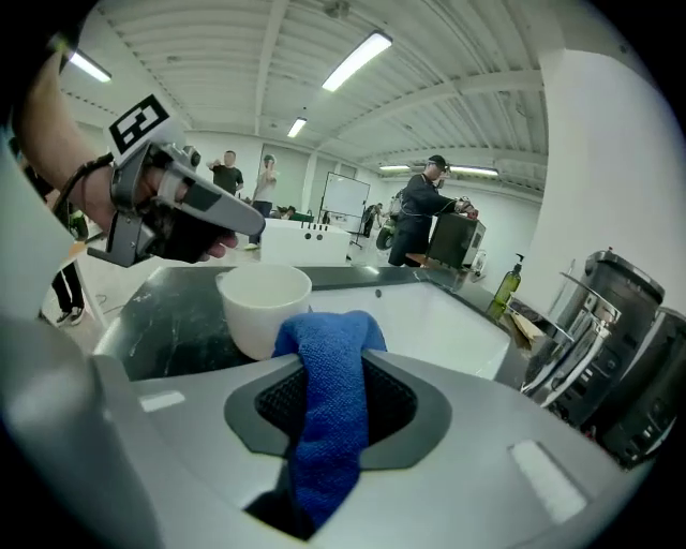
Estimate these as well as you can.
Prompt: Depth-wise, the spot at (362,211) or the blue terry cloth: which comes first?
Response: The blue terry cloth.

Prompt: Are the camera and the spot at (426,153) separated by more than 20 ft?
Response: No.

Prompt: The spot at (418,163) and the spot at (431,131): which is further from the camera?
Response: The spot at (418,163).

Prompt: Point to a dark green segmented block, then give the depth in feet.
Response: Not in view.

